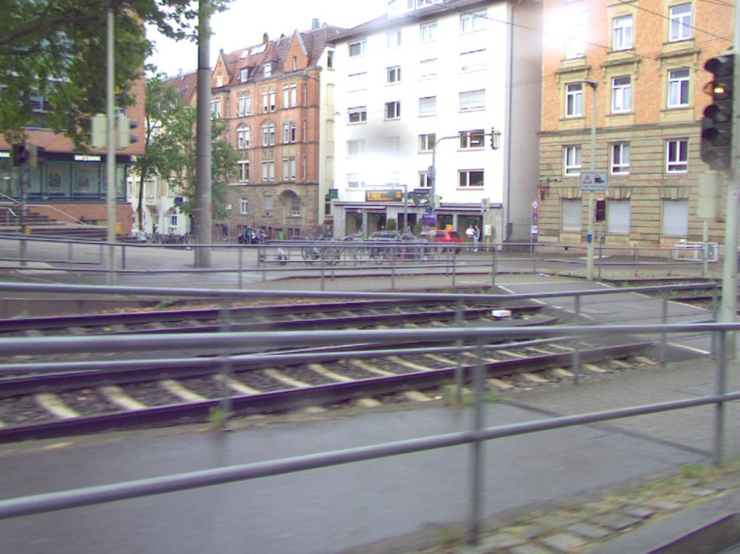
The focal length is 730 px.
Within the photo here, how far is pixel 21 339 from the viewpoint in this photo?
7905mm

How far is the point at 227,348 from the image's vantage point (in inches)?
351

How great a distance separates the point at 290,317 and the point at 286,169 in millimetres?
59277

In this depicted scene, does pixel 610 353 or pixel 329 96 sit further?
pixel 329 96

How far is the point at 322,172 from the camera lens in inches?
2700

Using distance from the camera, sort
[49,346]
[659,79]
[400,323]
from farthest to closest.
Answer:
1. [659,79]
2. [400,323]
3. [49,346]

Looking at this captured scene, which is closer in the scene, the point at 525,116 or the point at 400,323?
the point at 400,323

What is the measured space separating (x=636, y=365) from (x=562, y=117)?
4344 cm

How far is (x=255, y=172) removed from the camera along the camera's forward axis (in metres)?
73.4

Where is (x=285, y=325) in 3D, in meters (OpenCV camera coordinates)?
(-1.23, 0.68, 10.47)

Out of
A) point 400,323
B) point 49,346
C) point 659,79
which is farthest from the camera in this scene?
point 659,79

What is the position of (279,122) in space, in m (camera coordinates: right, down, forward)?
(-8.79, -14.33, 69.07)

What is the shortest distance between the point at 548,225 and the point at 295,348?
44.1 m

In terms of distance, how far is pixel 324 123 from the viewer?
68.2m

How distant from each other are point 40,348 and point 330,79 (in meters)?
63.3

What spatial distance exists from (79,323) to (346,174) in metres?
55.6

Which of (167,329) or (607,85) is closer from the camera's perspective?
(167,329)

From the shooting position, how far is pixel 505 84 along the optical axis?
5312 cm

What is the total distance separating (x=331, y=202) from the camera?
65.6 metres

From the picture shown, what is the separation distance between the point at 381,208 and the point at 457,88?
16500 millimetres

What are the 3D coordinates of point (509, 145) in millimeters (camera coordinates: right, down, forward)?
(9701, -9094, 53968)

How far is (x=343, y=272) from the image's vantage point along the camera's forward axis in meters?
17.8

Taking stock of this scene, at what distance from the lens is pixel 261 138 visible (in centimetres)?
7256
